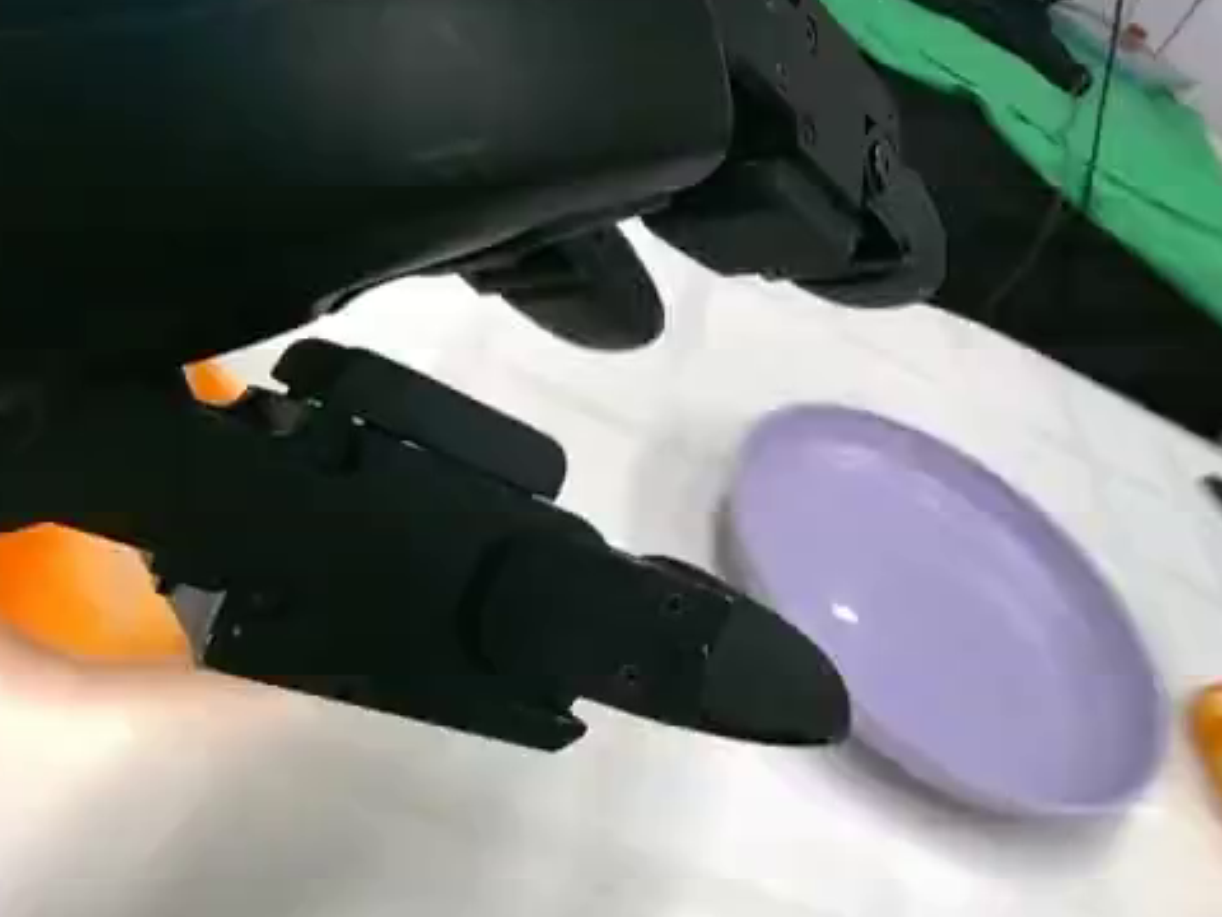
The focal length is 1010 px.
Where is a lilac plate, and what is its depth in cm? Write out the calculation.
Pixel: (999, 673)
Endpoints: (793, 408), (1095, 812)
Size in pixels = √((1095 − 793)² + (812 − 408)²) = 504 px
Actual size ≈ 19.4 cm
Depth = focal length × actual size ÷ size in pixels = 1010 × 19.4 ÷ 504 = 38.9 cm
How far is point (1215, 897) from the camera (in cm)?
36.7
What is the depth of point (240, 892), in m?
0.210
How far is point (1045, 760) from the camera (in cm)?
37.3
